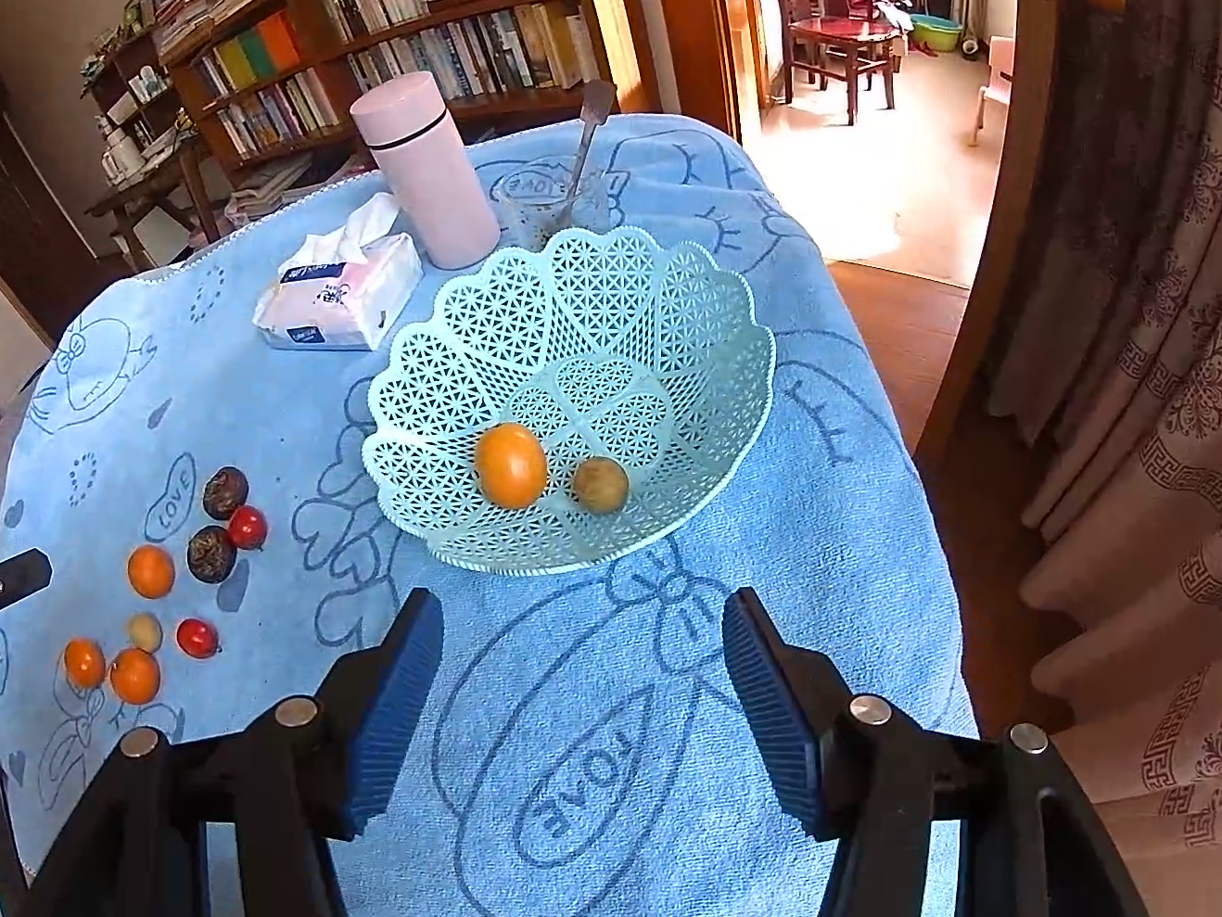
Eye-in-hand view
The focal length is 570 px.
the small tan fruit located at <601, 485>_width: 3 cm.
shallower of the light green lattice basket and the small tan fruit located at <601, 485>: The small tan fruit.
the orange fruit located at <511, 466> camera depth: 28 cm.
